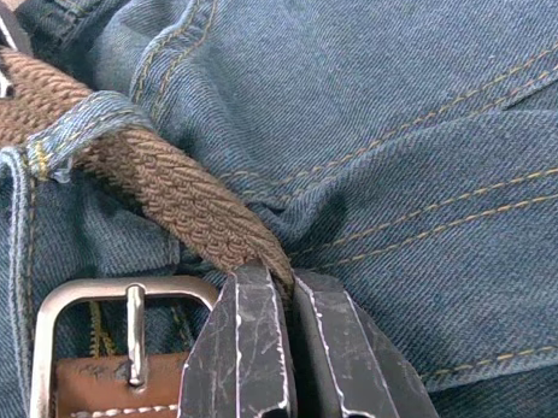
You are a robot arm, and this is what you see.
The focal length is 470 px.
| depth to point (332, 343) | 68 mm |
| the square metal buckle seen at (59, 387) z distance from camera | 88 mm |
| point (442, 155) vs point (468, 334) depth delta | 22 mm |
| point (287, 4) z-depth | 168 mm |
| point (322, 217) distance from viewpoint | 116 mm |
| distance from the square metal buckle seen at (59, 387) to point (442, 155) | 99 mm |
